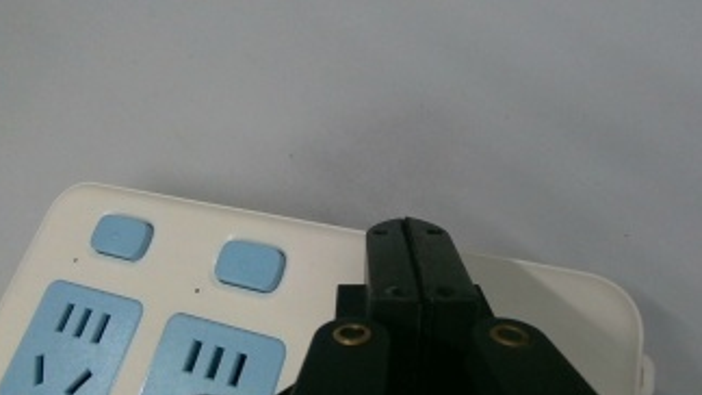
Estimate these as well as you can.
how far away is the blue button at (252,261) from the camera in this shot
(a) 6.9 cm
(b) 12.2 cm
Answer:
b
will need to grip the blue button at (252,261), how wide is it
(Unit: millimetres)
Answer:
12 mm
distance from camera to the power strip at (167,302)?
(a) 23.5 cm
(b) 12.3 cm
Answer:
b
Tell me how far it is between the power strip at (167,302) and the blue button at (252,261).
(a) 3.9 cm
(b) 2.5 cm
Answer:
b
